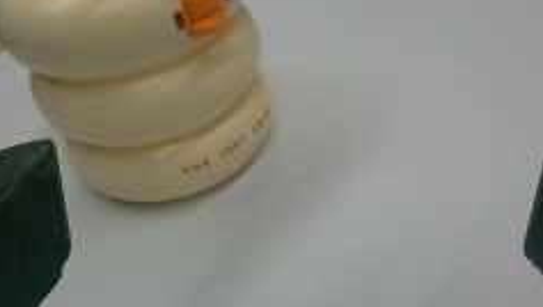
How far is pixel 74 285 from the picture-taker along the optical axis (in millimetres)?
195

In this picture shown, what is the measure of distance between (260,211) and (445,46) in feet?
0.51

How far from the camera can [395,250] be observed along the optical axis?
184 millimetres

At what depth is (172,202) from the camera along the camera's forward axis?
0.736ft

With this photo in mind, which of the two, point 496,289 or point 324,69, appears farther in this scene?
point 324,69

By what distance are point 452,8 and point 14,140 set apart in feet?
0.92

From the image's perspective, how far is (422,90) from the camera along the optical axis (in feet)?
0.85

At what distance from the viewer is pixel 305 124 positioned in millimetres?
253

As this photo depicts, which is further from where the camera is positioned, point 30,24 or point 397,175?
point 397,175

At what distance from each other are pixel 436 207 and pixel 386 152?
1.57 inches

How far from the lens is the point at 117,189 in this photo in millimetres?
213

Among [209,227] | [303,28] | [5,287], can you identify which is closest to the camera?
[5,287]

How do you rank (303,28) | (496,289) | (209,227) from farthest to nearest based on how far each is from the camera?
(303,28), (209,227), (496,289)

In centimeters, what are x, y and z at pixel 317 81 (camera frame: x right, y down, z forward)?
(2.6, -4.0, 28.3)

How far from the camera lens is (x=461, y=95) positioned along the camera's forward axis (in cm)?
25.2

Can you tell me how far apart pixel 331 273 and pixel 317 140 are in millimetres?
79

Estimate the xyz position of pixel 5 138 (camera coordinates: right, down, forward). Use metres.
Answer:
(-0.158, -0.009, 0.292)

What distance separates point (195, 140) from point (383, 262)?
8.8 centimetres

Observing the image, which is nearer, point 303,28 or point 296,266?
point 296,266

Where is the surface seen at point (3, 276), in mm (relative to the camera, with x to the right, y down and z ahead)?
(-40, 18, 72)

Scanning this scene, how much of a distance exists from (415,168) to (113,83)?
0.13 meters

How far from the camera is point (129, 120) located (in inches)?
7.44

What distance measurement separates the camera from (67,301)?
0.19 metres
